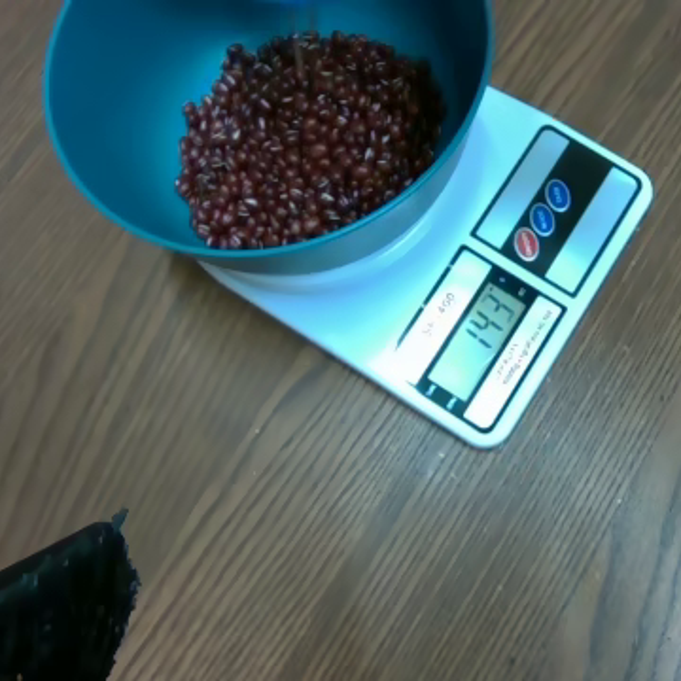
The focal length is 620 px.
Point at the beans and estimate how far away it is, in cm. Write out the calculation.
Location: (309, 140)
Edges: (180, 162), (441, 107)
Apparent size = √((441 − 180)² + (162 − 107)²) = 267 px
Real size ≈ 11.9 cm
Depth = focal length × real size / apparent size = 620 × 11.9 / 267 = 27.6 cm
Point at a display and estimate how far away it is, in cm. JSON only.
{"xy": [487, 328], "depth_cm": 27.5}
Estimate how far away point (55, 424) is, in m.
0.30
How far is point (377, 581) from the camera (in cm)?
26.7
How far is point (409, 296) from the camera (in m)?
0.28
